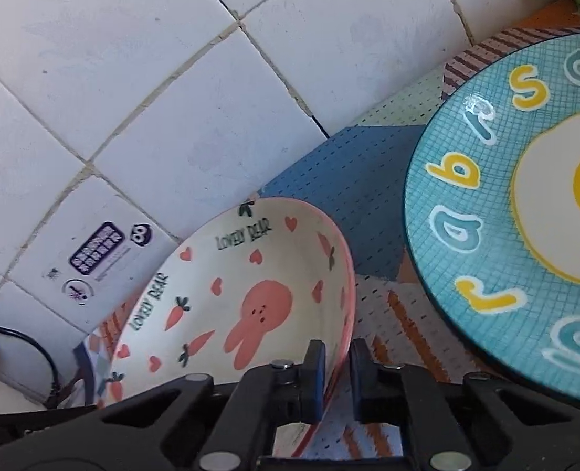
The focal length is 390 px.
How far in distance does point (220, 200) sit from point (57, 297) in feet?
0.622

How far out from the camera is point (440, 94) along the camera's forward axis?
25.6 cm

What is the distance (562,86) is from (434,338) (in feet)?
0.482

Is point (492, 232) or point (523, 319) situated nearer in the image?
point (523, 319)

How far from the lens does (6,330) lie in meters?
0.325

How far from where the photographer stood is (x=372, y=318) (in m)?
0.182

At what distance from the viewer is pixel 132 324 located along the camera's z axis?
0.274 metres

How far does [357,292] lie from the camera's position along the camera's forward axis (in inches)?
7.81

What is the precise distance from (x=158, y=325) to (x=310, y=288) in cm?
13.7

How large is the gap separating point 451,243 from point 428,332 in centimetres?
4.4

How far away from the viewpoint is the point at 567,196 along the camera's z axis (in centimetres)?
13.0

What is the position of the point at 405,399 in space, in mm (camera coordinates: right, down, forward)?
(25, 36, 78)

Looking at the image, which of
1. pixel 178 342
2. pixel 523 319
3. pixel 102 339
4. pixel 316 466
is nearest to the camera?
pixel 316 466

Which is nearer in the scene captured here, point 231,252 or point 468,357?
point 468,357

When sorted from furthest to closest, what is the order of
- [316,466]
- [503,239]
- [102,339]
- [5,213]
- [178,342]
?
1. [102,339]
2. [5,213]
3. [178,342]
4. [503,239]
5. [316,466]

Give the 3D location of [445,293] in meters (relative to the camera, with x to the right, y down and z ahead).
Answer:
(0.052, 0.019, 0.123)

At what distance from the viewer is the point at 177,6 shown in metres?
0.224

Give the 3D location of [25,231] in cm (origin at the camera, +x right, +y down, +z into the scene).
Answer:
(-23.1, -0.8, 28.3)

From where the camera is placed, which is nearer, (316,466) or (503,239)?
(316,466)

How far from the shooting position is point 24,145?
0.246 m

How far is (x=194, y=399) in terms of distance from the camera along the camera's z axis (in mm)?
79

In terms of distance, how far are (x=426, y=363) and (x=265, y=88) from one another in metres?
0.215

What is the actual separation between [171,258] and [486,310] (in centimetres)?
23.0
